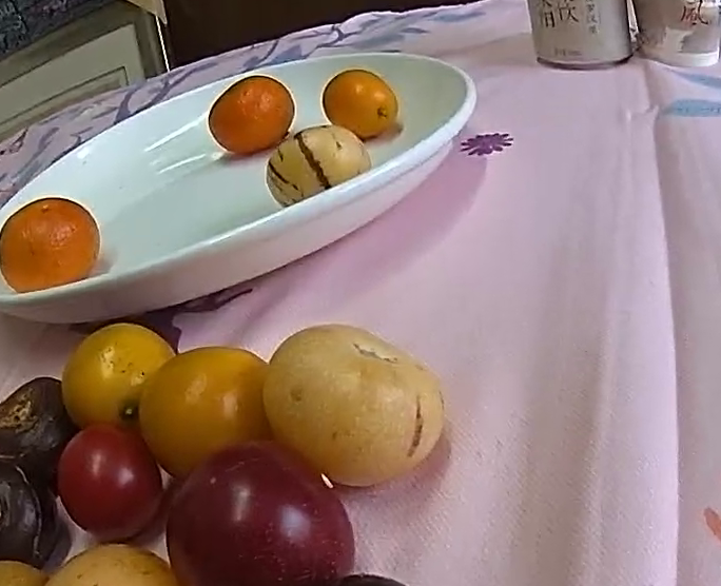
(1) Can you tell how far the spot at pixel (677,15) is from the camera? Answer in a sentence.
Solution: I'd say 348mm.
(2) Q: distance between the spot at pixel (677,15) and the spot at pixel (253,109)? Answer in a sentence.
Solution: I get 260mm.
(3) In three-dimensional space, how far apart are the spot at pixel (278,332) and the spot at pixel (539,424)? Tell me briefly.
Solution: Somewhere around 97mm.
